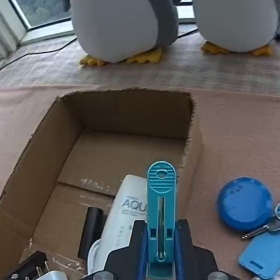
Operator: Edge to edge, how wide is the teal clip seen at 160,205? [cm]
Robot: Just about 1.3 cm.
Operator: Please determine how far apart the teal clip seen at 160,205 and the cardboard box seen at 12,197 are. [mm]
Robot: Around 195 mm.
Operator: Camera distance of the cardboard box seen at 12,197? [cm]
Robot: About 23.8 cm from the camera.
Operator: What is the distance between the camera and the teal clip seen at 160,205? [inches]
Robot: About 4.7 in from the camera.
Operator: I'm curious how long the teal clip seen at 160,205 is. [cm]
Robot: I'd say 5.7 cm.
